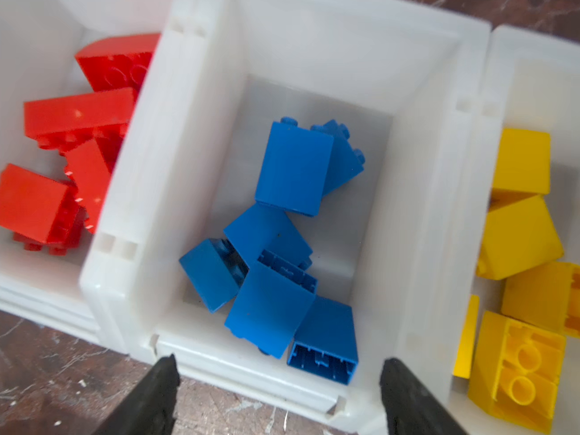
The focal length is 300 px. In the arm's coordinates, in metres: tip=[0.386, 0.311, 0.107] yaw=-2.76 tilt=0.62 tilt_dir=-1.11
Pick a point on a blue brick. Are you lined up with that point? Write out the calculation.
Blue brick: at (261, 229)
Spot straight below the gripper: (278, 330)
Offset right in the image ≈ -0.009 m
Offset up in the image ≈ 0.045 m
Image right, in the arm's axes = (cos(yaw), sin(yaw)) = (cos(-2.76), sin(-2.76)) = (-0.928, -0.372)
Image up, in the arm's axes = (-sin(yaw), cos(yaw)) = (0.372, -0.928)
Move = offset right × image right + offset up × image up = -0.009 × (-0.928, -0.372) + 0.045 × (0.372, -0.928) = (0.025, -0.038) m
Goal = tip + move = (0.386, 0.311) + (0.025, -0.038) = (0.411, 0.273) m
Distance to move = √(0.025² + (-0.038)²) = 0.045 m
Lined up (within 0.02 m)? 0.045 ≥ 0.02, so no
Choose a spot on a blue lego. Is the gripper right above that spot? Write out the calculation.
Blue lego: at (323, 354)
Spot straight below the gripper: (278, 330)
Offset right in the image ≈ 0.022 m
Offset up in the image ≈ -0.012 m
Image right, in the arm's axes = (cos(yaw), sin(yaw)) = (cos(-2.76), sin(-2.76)) = (-0.928, -0.372)
Image up, in the arm's axes = (-sin(yaw), cos(yaw)) = (0.372, -0.928)
Move = offset right × image right + offset up × image up = 0.022 × (-0.928, -0.372) + (-0.012) × (0.372, -0.928) = (-0.025, 0.003) m
Goal = tip + move = (0.386, 0.311) + (-0.025, 0.003) = (0.361, 0.314) m
Distance to move = √((-0.025)² + 0.003²) = 0.025 m
Lined up (within 0.02 m)? 0.025 ≥ 0.02, so no
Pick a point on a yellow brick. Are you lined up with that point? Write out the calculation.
Yellow brick: at (516, 372)
Spot straight below the gripper: (278, 330)
Offset right in the image ≈ 0.126 m
Offset up in the image ≈ -0.026 m
Image right, in the arm's axes = (cos(yaw), sin(yaw)) = (cos(-2.76), sin(-2.76)) = (-0.928, -0.372)
Image up, in the arm's axes = (-sin(yaw), cos(yaw)) = (0.372, -0.928)
Move = offset right × image right + offset up × image up = 0.126 × (-0.928, -0.372) + (-0.026) × (0.372, -0.928) = (-0.127, -0.023) m
Goal = tip + move = (0.386, 0.311) + (-0.127, -0.023) = (0.259, 0.288) m
Distance to move = √((-0.127)² + (-0.023)²) = 0.129 m
Lined up (within 0.02 m)? 0.129 ≥ 0.02, so no
